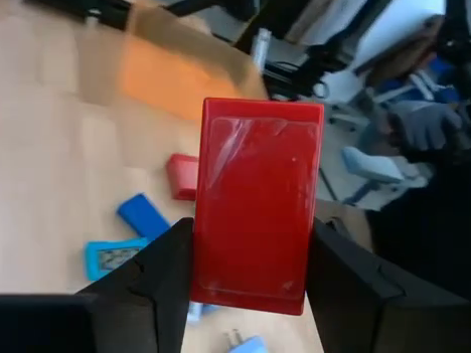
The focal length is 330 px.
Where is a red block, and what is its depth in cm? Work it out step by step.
Pixel: (257, 204)
Endpoints: (247, 308), (264, 100)
Size in the image = √((264 - 247)² + (308 - 100)²) = 209 px
Physical size ≈ 6.0 cm
Depth = focal length · physical size / size in the image = 330 · 6.0 / 209 = 9.5 cm
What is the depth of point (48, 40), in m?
0.46
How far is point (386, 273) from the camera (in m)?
0.07
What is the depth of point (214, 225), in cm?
9.5
